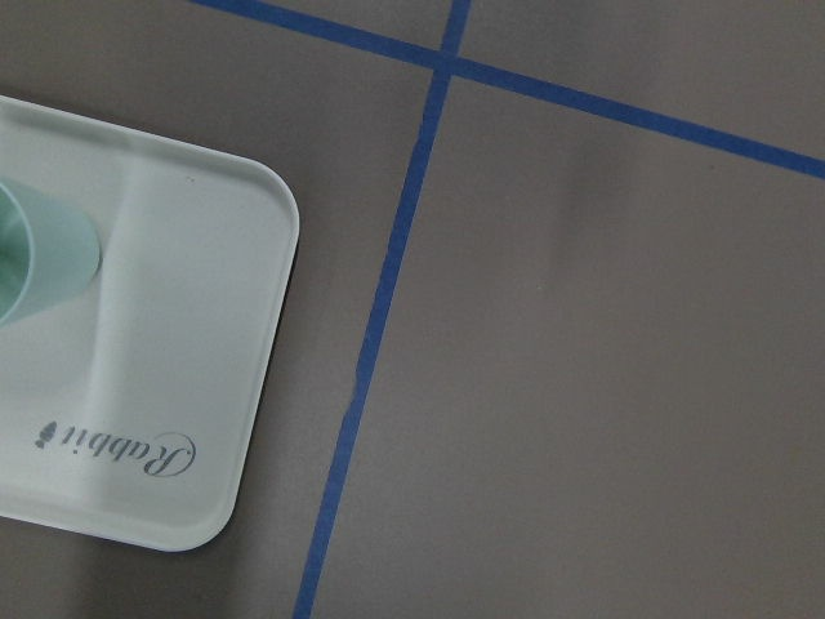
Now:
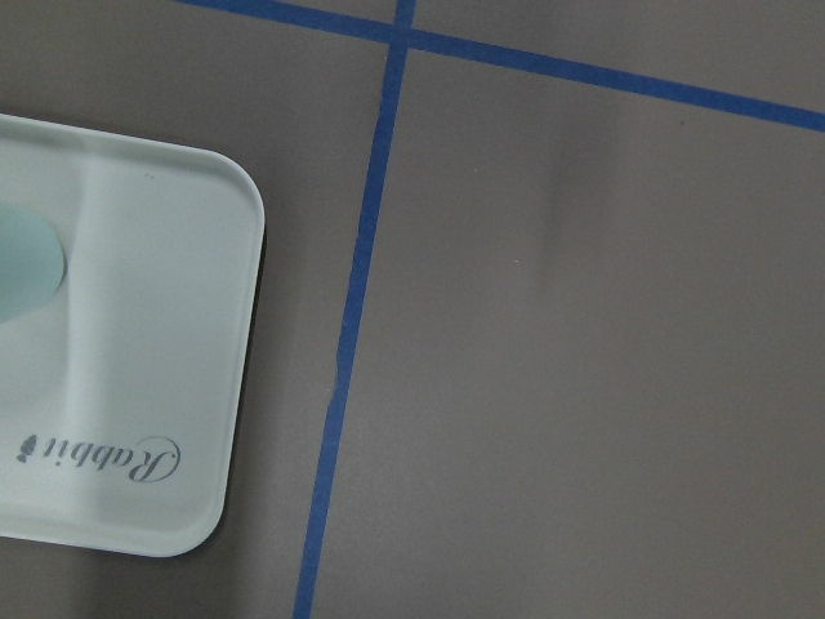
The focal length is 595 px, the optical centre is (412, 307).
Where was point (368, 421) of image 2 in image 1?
[381, 433]
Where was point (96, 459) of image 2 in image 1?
[112, 450]
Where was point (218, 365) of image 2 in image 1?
[241, 367]
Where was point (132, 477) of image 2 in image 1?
[146, 471]
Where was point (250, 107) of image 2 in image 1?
[294, 120]
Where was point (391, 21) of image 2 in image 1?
[437, 48]
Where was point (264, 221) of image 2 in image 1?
[299, 231]
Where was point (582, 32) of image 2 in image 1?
[619, 74]
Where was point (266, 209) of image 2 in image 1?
[301, 220]
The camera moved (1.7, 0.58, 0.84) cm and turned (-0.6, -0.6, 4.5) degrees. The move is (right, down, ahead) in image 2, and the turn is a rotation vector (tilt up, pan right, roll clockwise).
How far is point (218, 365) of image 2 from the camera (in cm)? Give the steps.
Same point in image 1: (241, 367)
Lens distortion: small
Corrected for the turn = (241, 367) rotated by (0.6, 0.6, -4.5) degrees = (253, 373)
Disparity in x = 253 - 218 = 35 px
Pixels from centre = 253 - 412 = -159 px
Depth = (focal length * move right - pixels from centre * move ahead) / disparity = (595 * 1.7 - (-159) * 0.84) / 35 = (1011.5 - (-133.56)) / 35 = 1145.06 / 35 = 32.7 cm
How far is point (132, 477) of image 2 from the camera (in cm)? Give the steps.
Same point in image 1: (146, 471)
Lens distortion: small
Corrected for the turn = (146, 471) rotated by (0.6, 0.6, -4.5) degrees = (168, 484)
Disparity in x = 168 - 132 = 36 px
Pixels from centre = 168 - 412 = -244 px
Depth = (focal length * move right - pixels from centre * move ahead) / disparity = (595 * 1.7 - (-244) * 0.84) / 36 = (1011.5 - (-204.96)) / 36 = 1216.46 / 36 = 33.8 cm
